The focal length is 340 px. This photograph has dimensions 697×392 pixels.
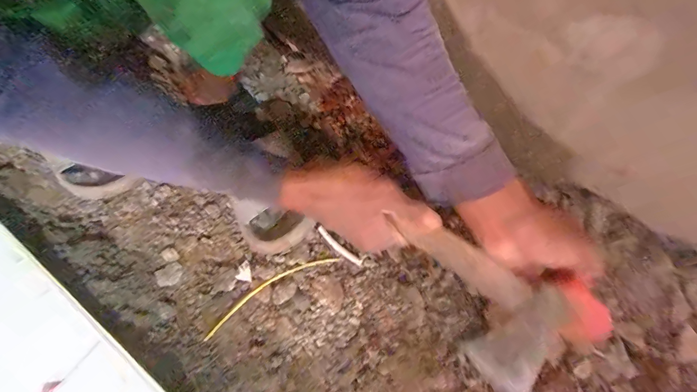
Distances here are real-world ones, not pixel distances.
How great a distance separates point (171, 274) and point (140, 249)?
5.8 centimetres

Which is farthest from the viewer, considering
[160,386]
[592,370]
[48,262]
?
[48,262]

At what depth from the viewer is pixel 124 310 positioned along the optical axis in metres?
0.408

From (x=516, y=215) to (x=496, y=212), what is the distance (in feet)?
0.055

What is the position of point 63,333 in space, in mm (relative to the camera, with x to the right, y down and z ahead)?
(-384, 185, 461)

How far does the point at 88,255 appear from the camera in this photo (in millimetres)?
449

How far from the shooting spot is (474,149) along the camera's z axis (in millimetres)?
301

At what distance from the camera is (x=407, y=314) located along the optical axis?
42.4 cm

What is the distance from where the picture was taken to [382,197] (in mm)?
320

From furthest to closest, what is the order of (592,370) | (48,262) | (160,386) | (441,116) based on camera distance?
(48,262) > (592,370) > (160,386) > (441,116)

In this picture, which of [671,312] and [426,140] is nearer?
[426,140]

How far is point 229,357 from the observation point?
0.409 m

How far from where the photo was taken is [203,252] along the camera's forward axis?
46.2 cm

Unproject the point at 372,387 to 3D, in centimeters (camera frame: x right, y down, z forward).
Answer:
(2.7, 21.8, 38.9)

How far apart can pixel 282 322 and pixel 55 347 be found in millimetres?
295

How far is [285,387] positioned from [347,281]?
139mm

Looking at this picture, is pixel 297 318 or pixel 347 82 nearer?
pixel 347 82

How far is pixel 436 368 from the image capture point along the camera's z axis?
1.293 ft

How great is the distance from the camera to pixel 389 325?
1.375 feet

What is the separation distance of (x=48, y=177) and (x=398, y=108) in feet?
1.787

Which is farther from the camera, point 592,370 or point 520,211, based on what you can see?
point 592,370

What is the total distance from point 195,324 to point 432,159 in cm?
35.1

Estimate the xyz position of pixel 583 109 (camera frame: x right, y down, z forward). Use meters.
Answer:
(0.251, -0.092, 0.366)
